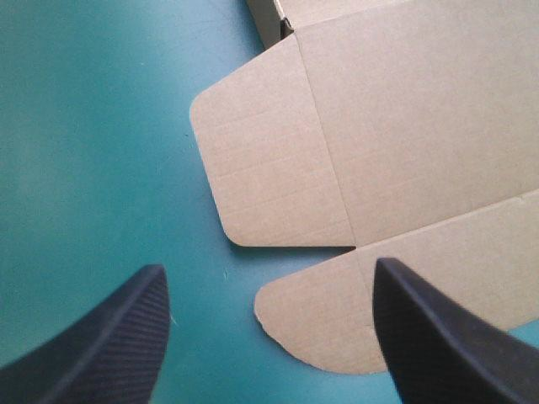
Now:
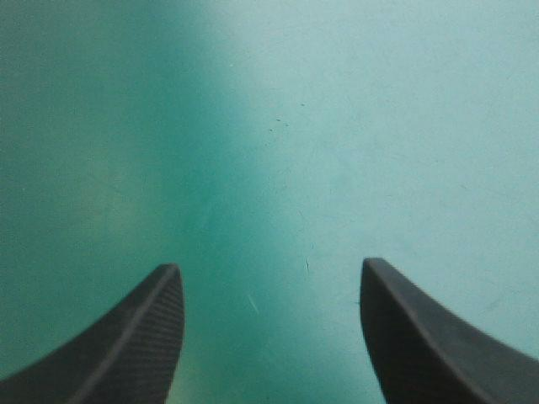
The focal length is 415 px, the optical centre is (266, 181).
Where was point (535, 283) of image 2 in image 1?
[429, 278]
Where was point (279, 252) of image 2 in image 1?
[198, 261]
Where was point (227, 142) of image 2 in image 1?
[143, 147]
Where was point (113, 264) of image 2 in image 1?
[23, 282]
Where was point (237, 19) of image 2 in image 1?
[149, 11]
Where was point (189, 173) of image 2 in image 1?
[102, 182]
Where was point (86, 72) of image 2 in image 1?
out of view
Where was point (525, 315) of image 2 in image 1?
hidden
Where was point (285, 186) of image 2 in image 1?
[204, 193]
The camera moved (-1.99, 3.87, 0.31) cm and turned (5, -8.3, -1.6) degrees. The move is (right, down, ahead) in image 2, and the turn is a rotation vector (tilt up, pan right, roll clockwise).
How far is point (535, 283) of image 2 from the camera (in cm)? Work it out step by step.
In image 1: (429, 278)
Lens distortion: small
Corrected for the turn = (429, 278) rotated by (-5, 8.3, 1.6) degrees = (505, 332)
Disparity in y = 332 - 283 = 49 px
Pixels from centre = 332 - 181 = 151 px
Depth = (focal length * move down - pixels from centre * move ahead) / disparity = (415 * 3.87 - 151 * 0.31) / 49 = (1606.05 - 46.81) / 49 = 1559.24 / 49 = 31.8 cm
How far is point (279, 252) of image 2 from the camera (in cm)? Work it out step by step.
In image 1: (198, 261)
Lens distortion: small
Corrected for the turn = (198, 261) rotated by (-5, 8.3, 1.6) degrees = (255, 297)
Disparity in y = 297 - 252 = 45 px
Pixels from centre = 297 - 181 = 116 px
Depth = (focal length * move down - pixels from centre * move ahead) / disparity = (415 * 3.87 - 116 * 0.31) / 45 = (1606.05 - 35.96) / 45 = 1570.09 / 45 = 34.9 cm
